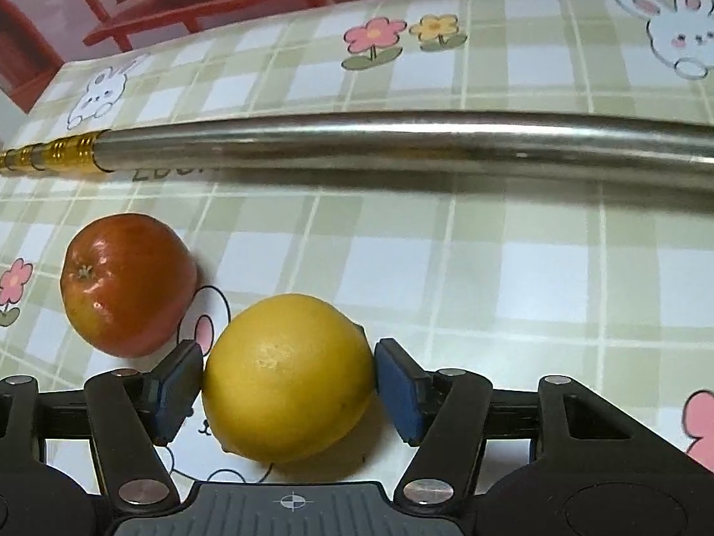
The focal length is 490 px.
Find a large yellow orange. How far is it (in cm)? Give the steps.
Location: (289, 372)
Opposite edges: (204, 409), (368, 346)
Apparent size = √((368 - 204)² + (409 - 346)²) = 176 px
Physical size ≈ 5.1 cm
Depth = focal length · physical size / apparent size = 490 · 5.1 / 176 = 14.2 cm
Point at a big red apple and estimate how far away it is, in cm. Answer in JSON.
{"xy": [127, 273], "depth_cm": 19.6}
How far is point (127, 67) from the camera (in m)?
0.42
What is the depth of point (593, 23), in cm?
21.7
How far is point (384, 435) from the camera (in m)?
0.16
